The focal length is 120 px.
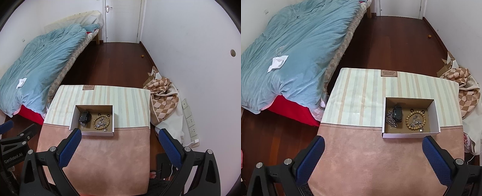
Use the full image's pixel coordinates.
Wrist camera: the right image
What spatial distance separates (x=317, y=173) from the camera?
1.103 ft

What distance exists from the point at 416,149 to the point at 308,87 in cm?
46.6

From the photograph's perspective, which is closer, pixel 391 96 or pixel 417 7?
pixel 391 96

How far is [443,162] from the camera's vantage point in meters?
0.061

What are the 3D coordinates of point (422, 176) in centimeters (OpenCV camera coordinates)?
(19.5, 25.8, 28.6)

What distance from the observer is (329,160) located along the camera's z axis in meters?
0.360

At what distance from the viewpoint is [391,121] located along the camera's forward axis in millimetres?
402

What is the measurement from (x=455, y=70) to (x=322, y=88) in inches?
36.82

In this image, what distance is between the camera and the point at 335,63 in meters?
0.652

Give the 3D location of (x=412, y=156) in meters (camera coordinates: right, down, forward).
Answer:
(0.164, 0.193, 0.330)

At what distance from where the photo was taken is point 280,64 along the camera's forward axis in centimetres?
41.2

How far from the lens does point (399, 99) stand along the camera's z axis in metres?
0.381

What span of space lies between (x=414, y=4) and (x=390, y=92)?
88.26 inches

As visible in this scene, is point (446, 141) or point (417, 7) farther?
point (417, 7)

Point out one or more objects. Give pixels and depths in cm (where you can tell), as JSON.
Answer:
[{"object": "wooden bead bracelet", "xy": [407, 120]}, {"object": "cloth-covered table", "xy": [372, 163], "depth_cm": 33.9}, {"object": "shallow cardboard box", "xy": [432, 117], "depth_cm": 35.2}, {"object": "silver chain", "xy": [390, 120]}, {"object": "blue duvet", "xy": [290, 47]}]

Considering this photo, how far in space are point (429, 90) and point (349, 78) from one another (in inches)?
14.08

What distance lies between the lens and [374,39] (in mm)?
1468

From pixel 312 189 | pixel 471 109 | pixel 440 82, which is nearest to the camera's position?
pixel 312 189
